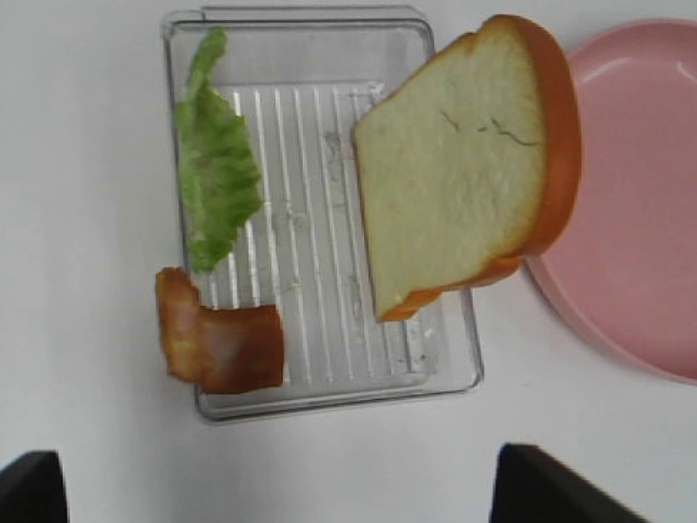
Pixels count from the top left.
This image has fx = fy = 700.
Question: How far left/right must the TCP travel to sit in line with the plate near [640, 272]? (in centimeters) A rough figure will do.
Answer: right 21 cm

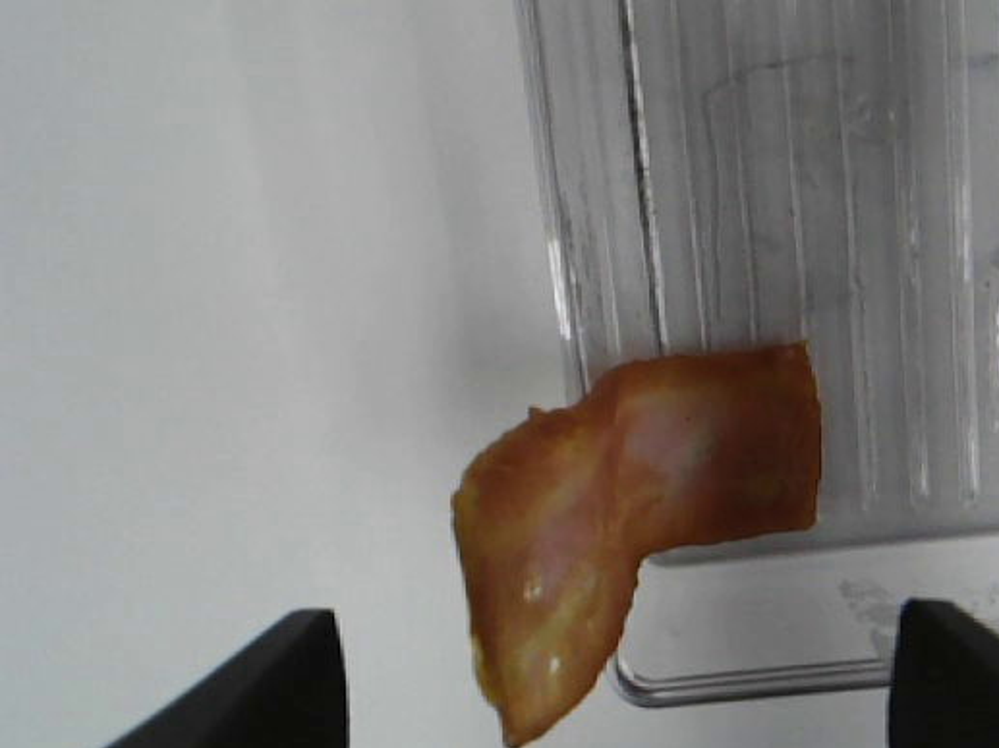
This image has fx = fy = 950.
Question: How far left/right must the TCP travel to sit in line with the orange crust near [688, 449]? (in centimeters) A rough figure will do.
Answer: right 2 cm

